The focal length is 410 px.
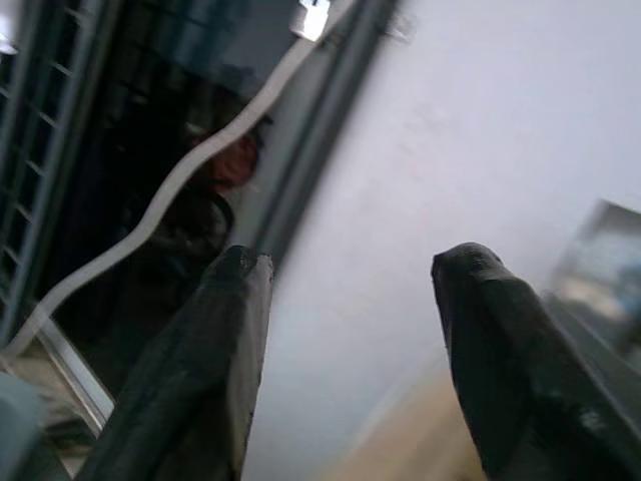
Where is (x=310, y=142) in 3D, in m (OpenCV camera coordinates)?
(-0.013, -0.135, 0.601)

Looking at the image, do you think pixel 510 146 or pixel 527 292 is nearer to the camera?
pixel 527 292

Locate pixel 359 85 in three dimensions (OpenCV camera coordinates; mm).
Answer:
(58, -218, 594)

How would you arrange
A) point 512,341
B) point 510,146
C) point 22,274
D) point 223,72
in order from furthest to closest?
point 22,274
point 223,72
point 510,146
point 512,341

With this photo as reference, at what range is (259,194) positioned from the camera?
24.44 inches

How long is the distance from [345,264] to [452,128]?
23.9 centimetres

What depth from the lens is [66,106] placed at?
37.77 inches

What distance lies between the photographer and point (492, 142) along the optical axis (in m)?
0.502

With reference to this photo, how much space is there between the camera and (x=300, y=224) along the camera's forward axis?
0.647 metres

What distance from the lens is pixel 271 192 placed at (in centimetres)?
61.6

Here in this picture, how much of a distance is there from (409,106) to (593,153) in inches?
9.06

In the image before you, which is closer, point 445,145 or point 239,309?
point 239,309

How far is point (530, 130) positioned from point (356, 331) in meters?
0.348

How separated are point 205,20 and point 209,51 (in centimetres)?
7.3

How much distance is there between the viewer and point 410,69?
1.839 feet

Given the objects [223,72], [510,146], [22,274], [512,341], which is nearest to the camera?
[512,341]

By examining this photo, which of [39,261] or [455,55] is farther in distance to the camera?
[39,261]

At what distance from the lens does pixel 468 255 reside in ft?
0.297

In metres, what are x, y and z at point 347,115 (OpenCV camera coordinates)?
(0.041, -0.176, 0.603)

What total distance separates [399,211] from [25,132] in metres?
0.999

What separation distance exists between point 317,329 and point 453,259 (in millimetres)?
553

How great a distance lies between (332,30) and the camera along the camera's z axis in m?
0.591

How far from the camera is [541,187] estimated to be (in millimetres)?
467
